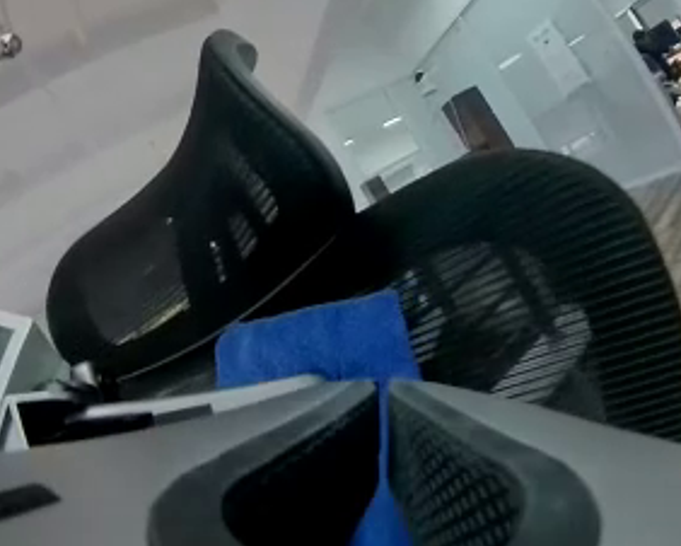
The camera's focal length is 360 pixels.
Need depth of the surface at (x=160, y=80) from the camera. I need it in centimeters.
362.0 centimeters from the camera.

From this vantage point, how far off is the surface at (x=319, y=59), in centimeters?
Estimated at 234.4 centimeters.

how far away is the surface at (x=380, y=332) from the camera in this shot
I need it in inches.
6.8 inches or so.

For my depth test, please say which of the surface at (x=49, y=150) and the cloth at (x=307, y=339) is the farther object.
The surface at (x=49, y=150) is further.

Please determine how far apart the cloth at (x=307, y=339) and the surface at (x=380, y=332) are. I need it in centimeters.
That's roughly 3.4 centimeters.

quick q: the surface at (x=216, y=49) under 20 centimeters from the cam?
Yes

